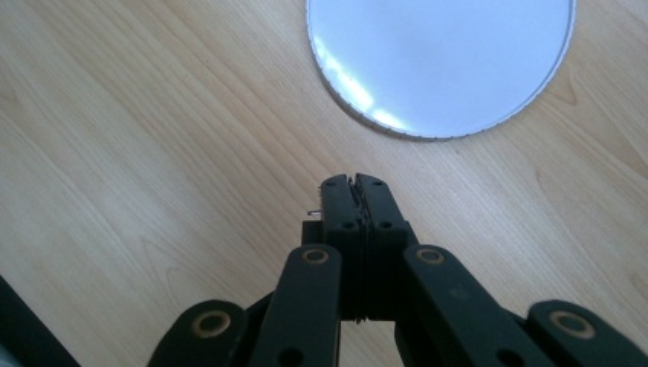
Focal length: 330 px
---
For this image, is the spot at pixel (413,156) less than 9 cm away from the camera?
No
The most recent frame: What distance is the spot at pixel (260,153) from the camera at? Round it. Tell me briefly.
Approximately 23 cm.
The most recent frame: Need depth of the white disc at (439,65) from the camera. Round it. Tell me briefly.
That's 21 cm.
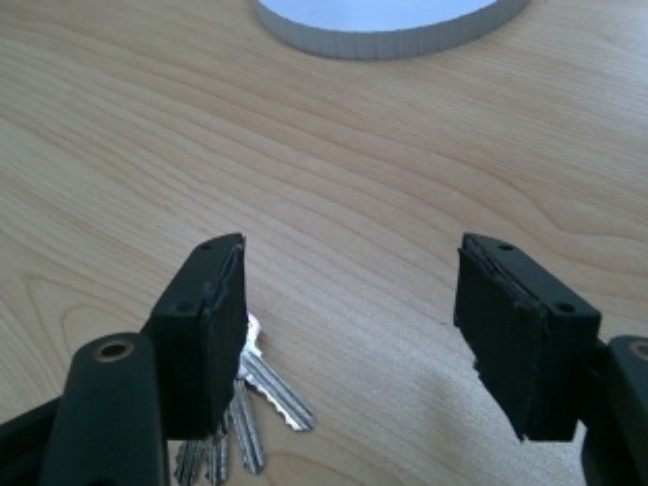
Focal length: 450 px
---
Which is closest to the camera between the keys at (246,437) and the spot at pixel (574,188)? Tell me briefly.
The keys at (246,437) sits closer.
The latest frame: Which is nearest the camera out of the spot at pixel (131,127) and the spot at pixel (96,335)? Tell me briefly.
Should be the spot at pixel (96,335).
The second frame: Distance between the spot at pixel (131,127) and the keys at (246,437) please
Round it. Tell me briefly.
17 cm or so.
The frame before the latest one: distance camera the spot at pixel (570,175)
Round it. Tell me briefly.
22 cm from the camera.
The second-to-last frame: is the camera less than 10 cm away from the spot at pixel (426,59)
No
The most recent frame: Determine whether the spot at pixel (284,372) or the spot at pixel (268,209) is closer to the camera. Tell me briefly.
The spot at pixel (284,372) is nearer the lens.
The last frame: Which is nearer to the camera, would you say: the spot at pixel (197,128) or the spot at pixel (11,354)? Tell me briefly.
The closer one is the spot at pixel (11,354).
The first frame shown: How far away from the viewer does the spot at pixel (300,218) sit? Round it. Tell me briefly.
Looks like 23 cm.
